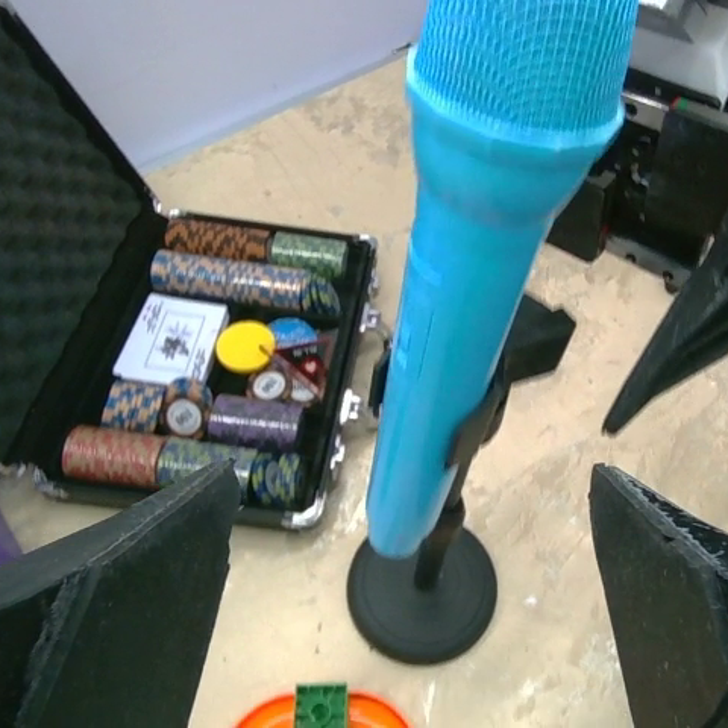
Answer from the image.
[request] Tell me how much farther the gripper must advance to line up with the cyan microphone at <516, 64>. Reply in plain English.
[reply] The forward offset of the cyan microphone at <516, 64> from the gripper's fingertips along the gripper's pointing direction is 4.4 cm.
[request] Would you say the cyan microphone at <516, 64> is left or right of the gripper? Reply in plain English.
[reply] The cyan microphone at <516, 64> lies to the gripper's right.
